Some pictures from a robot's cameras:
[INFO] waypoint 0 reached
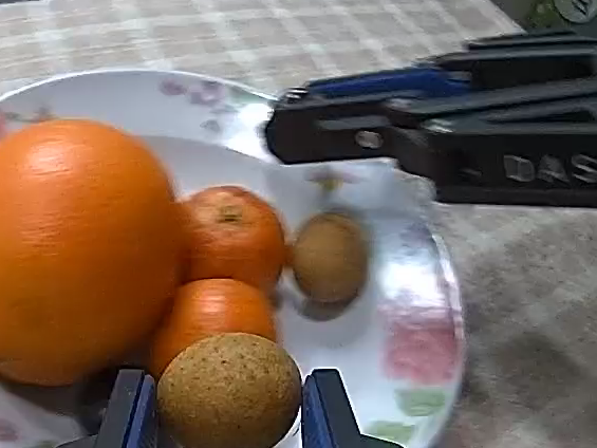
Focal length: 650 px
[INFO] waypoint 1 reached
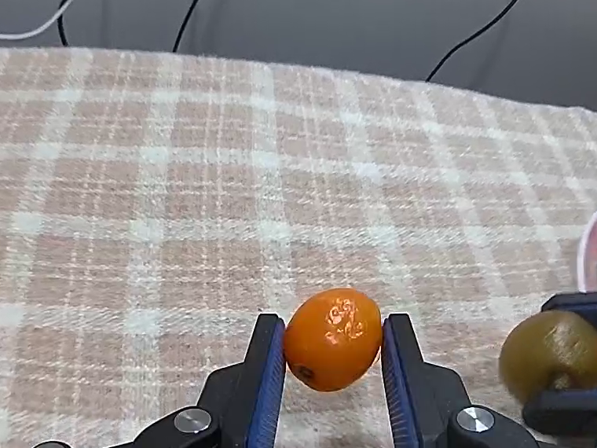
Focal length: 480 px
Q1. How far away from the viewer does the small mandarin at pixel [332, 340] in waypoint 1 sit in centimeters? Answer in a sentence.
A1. The camera depth at the small mandarin at pixel [332, 340] in waypoint 1 is 11.5 centimeters.

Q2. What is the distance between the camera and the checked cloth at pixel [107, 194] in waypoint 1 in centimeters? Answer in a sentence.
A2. The estimated depth of the checked cloth at pixel [107, 194] in waypoint 1 from the camera is 17.6 centimeters.

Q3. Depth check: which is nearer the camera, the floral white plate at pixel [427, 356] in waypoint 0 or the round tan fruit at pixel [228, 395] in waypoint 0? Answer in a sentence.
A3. Of the two, the floral white plate at pixel [427, 356] in waypoint 0 and the round tan fruit at pixel [228, 395] in waypoint 0, the one nearest the camera is the round tan fruit.

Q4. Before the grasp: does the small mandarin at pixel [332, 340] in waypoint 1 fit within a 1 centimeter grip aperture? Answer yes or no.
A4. No.

